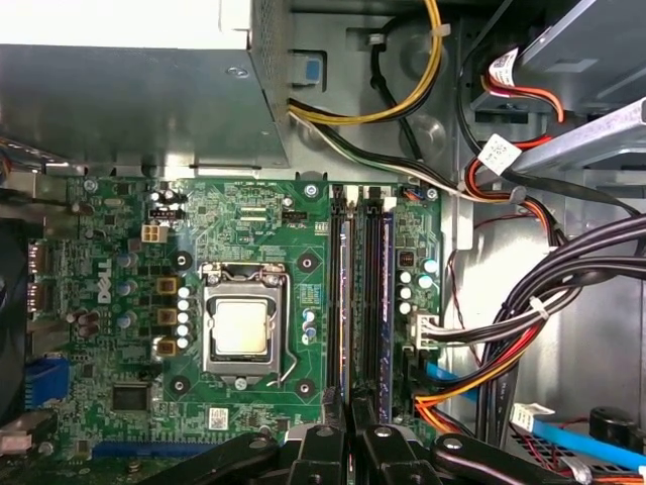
Prompt: What distance separates the point at <208, 120> from the camera (cm)?
Response: 15.8

Prompt: Depth to the point at <73, 423>, please. In cm, please.
Response: 23.8

Prompt: What distance is the point at <272, 422> from the camera at (cm)?
Response: 24.0

Prompt: how far away is the point at <472, 195> from the camera in this shot
In cm, please.
Response: 22.3

